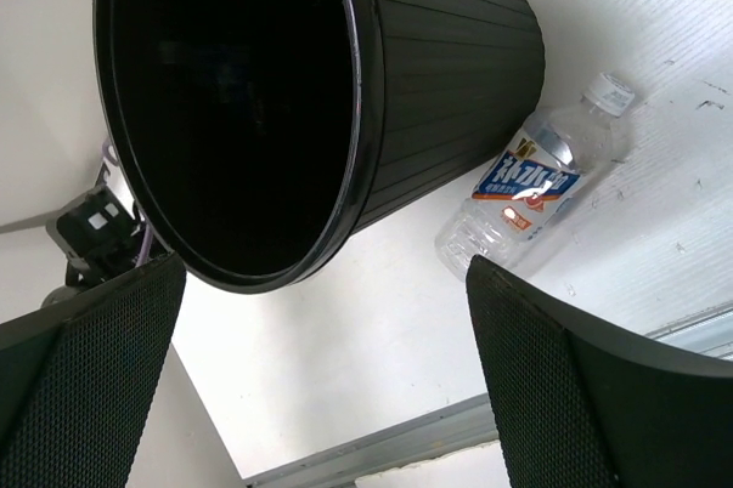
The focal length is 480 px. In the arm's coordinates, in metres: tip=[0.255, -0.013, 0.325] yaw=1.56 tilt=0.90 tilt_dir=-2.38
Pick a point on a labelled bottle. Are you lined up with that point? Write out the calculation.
Labelled bottle: pixel (564, 145)
Where the gripper would land if lowered straight down: (578, 154)
Gap right in the image: about -0.010 m
Gap up in the image: about 0.006 m
Image right, in the arm's axes = (cos(yaw), sin(yaw)) = (cos(1.56), sin(1.56)) = (0.011, 1.000)
Image up, in the arm's axes = (-sin(yaw), cos(yaw)) = (-1.000, 0.011)
Move = gap right * image right + gap up * image up = -0.010 * (0.011, 1.000) + 0.006 * (-1.000, 0.011) = (-0.006, -0.010) m
New position = tip + move = (0.255, -0.013) + (-0.006, -0.010) = (0.249, -0.023) m
Length of the move = sqrt((-0.006)^2 + (-0.010)^2) = 0.012 m
Lined up (within 0.02 m)? 0.012 < 0.02, so yes
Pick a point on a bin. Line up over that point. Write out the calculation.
Bin: pixel (248, 114)
Where the gripper would land if lowered straight down: (578, 154)
Gap right in the image: about -0.226 m
Gap up in the image: about 0.019 m
Image right, in the arm's axes = (cos(yaw), sin(yaw)) = (cos(1.56), sin(1.56)) = (0.011, 1.000)
Image up, in the arm's axes = (-sin(yaw), cos(yaw)) = (-1.000, 0.011)
Move = gap right * image right + gap up * image up = -0.226 * (0.011, 1.000) + 0.019 * (-1.000, 0.011) = (-0.021, -0.226) m
New position = tip + move = (0.255, -0.013) + (-0.021, -0.226) = (0.234, -0.239) m
Length of the move = sqrt((-0.021)^2 + (-0.226)^2) = 0.227 m
Already lined up (within 0.02 m)? 0.227 >= 0.02, so no
